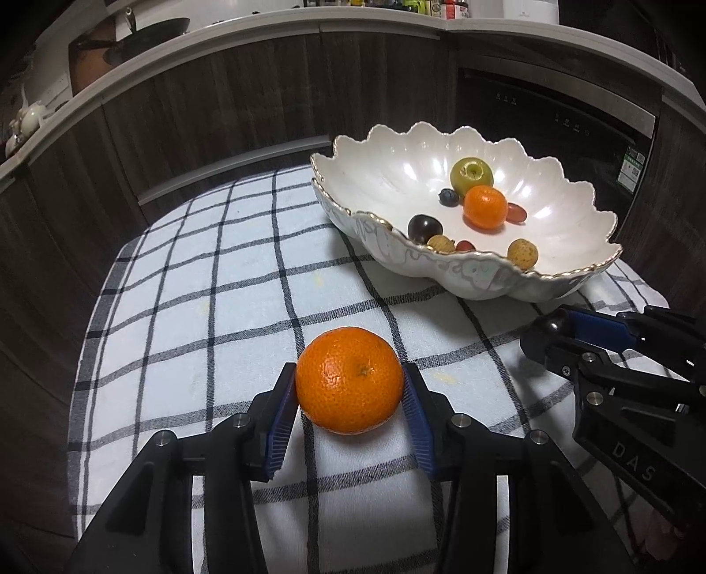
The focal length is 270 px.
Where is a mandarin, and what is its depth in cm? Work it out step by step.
Position in the image: (349, 371)
Opposite edges: (295, 380), (403, 380)
Size in the image = 403 - 295 = 108 px
Actual size ≈ 4.2 cm
Depth = focal length · actual size / size in the image = 270 · 4.2 / 108 = 10.5 cm
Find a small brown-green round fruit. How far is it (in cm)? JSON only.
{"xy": [469, 172], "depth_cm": 23.3}
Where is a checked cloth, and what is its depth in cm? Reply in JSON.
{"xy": [219, 296], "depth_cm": 20.1}
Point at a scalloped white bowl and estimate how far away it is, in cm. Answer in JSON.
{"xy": [388, 178], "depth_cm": 28.3}
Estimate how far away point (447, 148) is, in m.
0.29
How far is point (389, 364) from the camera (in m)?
0.10
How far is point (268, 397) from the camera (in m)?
0.09
